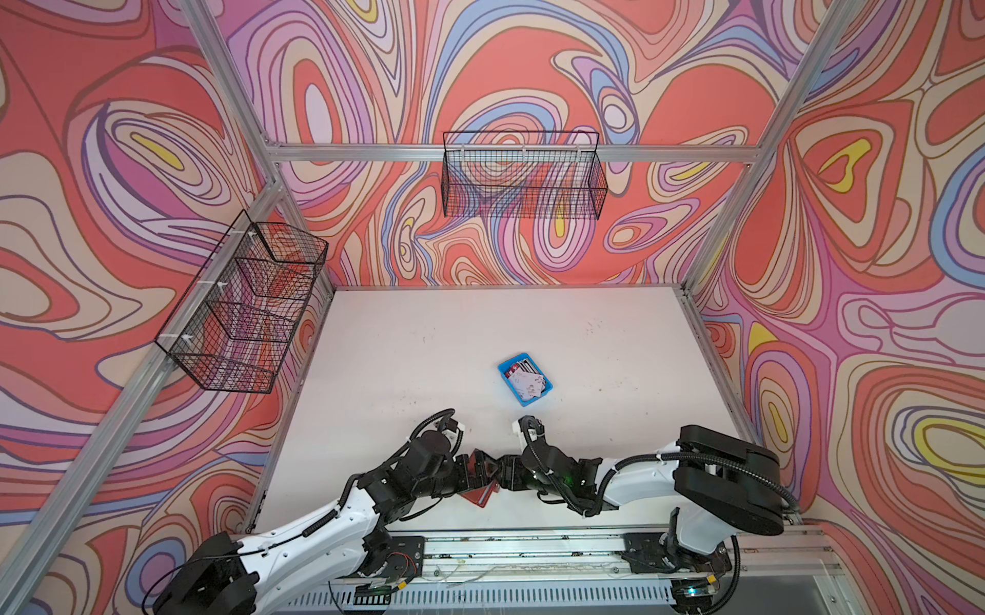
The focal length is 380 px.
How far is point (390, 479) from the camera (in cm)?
62.6
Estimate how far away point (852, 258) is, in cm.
70.2
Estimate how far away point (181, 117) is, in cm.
68.9
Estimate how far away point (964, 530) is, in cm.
53.5
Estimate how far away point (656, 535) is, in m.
0.766
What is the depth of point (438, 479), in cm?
68.7
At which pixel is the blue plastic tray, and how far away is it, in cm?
(503, 368), 100.7 cm
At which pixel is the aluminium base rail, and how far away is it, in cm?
(481, 572), 73.4 cm
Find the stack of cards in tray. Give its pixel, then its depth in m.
(524, 368), 0.992 m
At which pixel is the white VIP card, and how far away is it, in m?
(530, 385), 0.955 m
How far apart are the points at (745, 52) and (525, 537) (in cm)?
112.5
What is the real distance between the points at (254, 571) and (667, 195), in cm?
117.0
